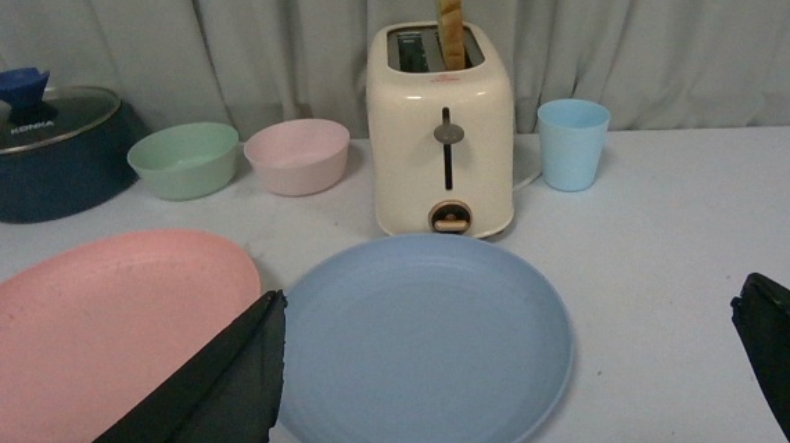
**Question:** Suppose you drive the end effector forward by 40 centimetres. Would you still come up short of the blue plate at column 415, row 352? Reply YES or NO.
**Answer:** NO

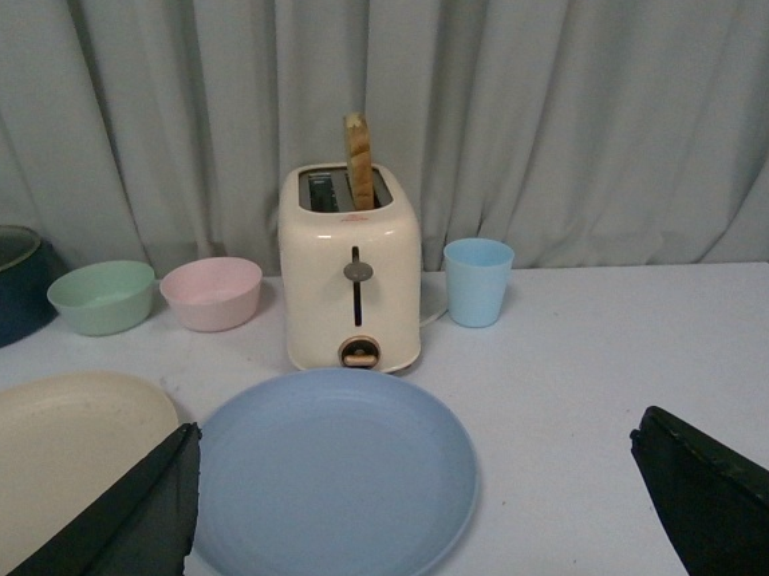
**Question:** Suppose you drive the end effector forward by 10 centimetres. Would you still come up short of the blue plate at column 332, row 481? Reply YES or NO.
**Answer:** YES

